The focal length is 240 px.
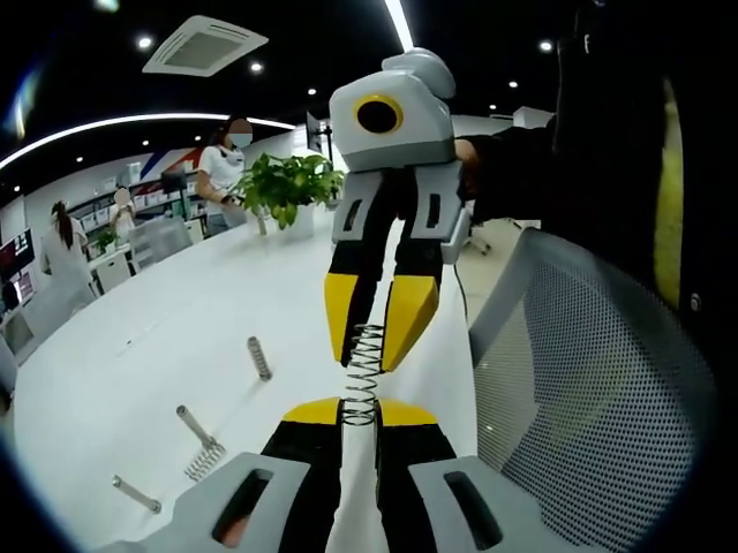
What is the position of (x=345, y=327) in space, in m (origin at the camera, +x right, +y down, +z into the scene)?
(-0.009, 0.021, 0.122)

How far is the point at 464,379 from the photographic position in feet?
0.809

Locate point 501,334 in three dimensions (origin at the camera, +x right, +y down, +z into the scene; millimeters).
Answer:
(177, 62, 276)

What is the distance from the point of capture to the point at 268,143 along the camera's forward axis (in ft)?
17.358

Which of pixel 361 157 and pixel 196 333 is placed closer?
pixel 361 157

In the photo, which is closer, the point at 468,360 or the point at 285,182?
the point at 468,360

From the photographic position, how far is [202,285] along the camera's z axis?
0.539 m

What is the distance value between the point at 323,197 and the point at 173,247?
201.7cm

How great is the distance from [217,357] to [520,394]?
14.97 inches

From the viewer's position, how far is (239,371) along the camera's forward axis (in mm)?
272

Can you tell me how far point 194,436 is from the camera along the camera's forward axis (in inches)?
6.90

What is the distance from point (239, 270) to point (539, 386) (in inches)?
27.21

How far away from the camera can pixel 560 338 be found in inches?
6.63

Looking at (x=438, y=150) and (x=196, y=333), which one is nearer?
(x=438, y=150)

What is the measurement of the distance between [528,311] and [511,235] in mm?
4497

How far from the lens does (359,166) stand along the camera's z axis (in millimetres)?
157

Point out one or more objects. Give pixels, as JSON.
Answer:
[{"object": "spring", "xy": [366, 373]}, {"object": "mesh chair", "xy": [588, 369]}]

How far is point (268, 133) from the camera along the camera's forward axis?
5.062m
